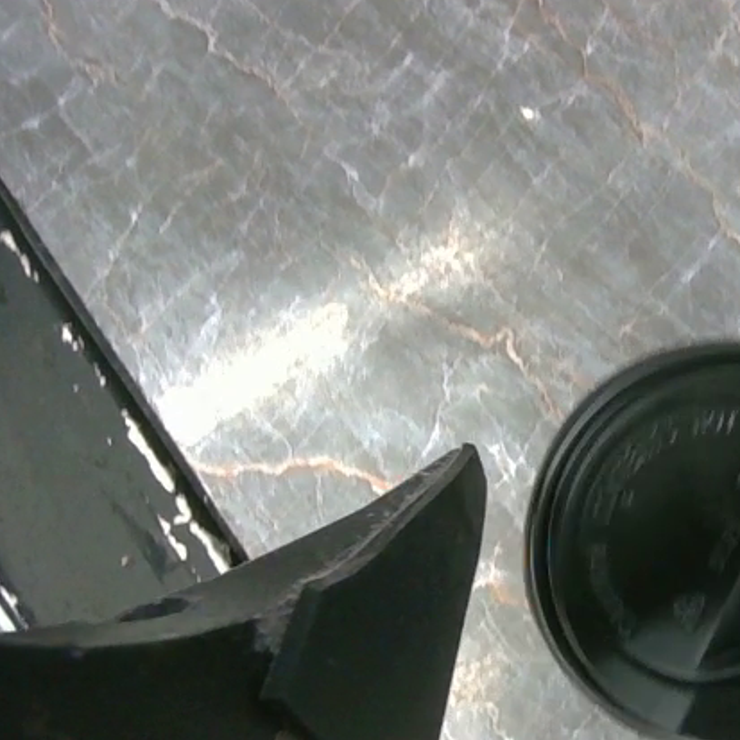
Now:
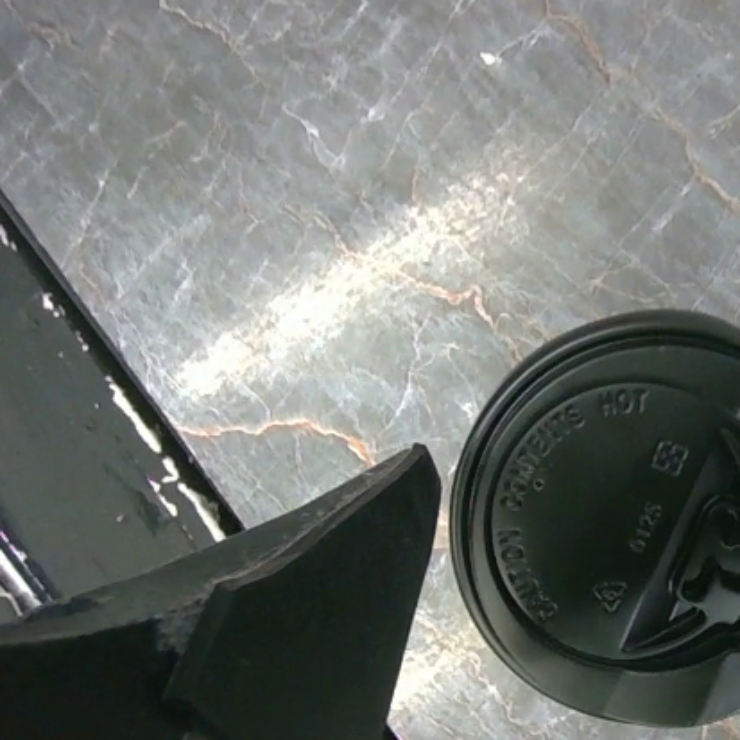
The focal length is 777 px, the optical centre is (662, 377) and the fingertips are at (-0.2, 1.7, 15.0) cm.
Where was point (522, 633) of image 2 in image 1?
[603, 648]
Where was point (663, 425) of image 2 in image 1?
out of view
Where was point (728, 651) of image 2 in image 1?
out of view
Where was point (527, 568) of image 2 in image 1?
[611, 582]
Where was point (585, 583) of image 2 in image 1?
[666, 599]
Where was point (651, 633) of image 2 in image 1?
[727, 652]
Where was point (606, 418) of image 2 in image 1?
[696, 436]
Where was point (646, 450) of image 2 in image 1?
[732, 469]
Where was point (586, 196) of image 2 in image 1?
[618, 246]
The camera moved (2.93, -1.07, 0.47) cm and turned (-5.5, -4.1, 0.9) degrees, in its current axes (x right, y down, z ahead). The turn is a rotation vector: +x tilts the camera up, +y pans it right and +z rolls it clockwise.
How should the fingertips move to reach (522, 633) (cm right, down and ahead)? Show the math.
Match in image 1: (603, 648)
Lens distortion: small
Without the rotation = (603, 648) rotated by (5.5, 4.1, -0.9) degrees = (663, 567)
Shift in x = 663 − 522 = 141 px
Pixels from centre = 663 − 662 = 1 px
Depth = (focal length × move right − pixels from centre × move ahead) / shift = (777 × 2.93 − 1 × 0.47) / 141 = (2276.61 − 0.47) / 141 = 2276.14 / 141 = 16.1 cm
Right of the camera = (x − centre x) × depth / focal length = (522 − 662) × 16.1 / 777 = -2.9 cm
Down from the camera = (y − centre y) × depth / focal length = (633 − 377) × 16.1 / 777 = 5.3 cm
Offset = (right, down, depth) − fingertips = (-2.9, 5.3, 16.1) − (-0.2, 1.7, 15.0) = (-2.7, 3.6, 1.1) cm
Between the fingers? no
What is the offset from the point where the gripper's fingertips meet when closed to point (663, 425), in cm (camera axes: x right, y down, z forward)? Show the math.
Match in image 1: out of view, so can't triangulate
Depth by eye ≈ 15.1 cm
Right of the camera = (x − centre x) × depth / focal length = (663 − 662) × 15.1 / 777 = 0.0 cm
Down from the camera = (y − centre y) × depth / focal length = (425 − 377) × 15.1 / 777 = 0.9 cm
Offset = (right, down, depth) − fingertips = (0.0, 0.9, 15.1) − (-0.2, 1.7, 15.0) = (0.2, -0.8, 0.1) cm
Between the fingers? maybe
